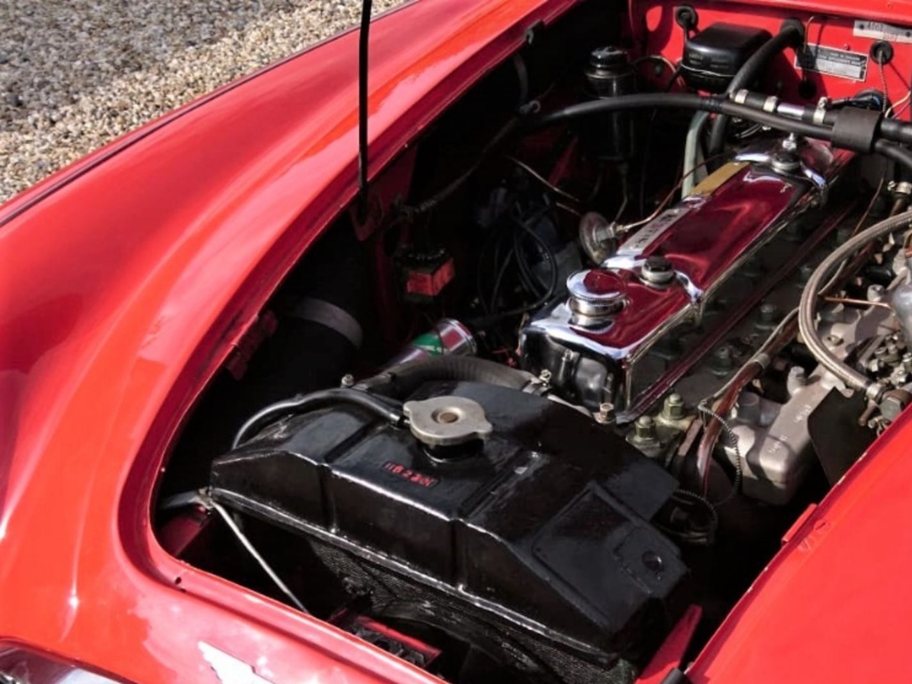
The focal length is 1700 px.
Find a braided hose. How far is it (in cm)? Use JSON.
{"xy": [832, 276], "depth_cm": 211.0}
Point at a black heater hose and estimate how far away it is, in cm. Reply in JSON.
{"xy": [781, 122], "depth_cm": 229.9}
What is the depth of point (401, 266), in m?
2.149
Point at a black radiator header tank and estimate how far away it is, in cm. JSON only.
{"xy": [481, 512], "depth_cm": 159.1}
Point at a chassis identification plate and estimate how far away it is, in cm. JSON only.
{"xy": [832, 61], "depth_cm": 245.0}
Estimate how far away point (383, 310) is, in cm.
217.5
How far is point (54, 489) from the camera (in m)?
1.750
